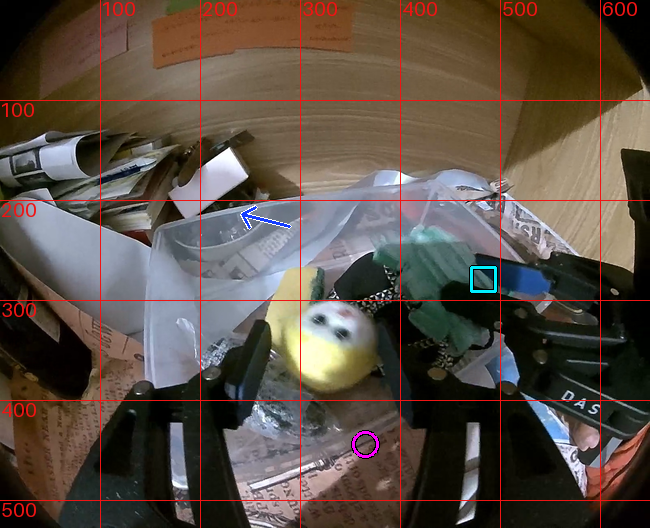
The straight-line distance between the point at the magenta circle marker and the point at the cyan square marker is 12.8 cm.
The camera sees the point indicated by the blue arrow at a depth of 17.2 cm.
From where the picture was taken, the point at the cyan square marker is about 12.9 cm away.
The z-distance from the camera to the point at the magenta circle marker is 12.7 cm.
